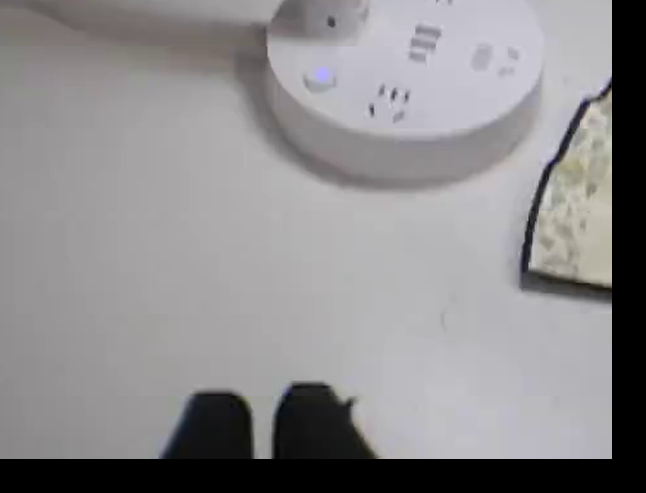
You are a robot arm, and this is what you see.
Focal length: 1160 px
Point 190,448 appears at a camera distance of 4.1 inches.
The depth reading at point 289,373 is 19.8 inches.
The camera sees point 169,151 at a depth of 23.2 inches.
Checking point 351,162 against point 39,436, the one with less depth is point 39,436.
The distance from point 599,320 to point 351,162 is 5.4 inches.
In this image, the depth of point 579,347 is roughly 20.2 inches.
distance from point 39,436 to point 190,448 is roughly 15.7 inches
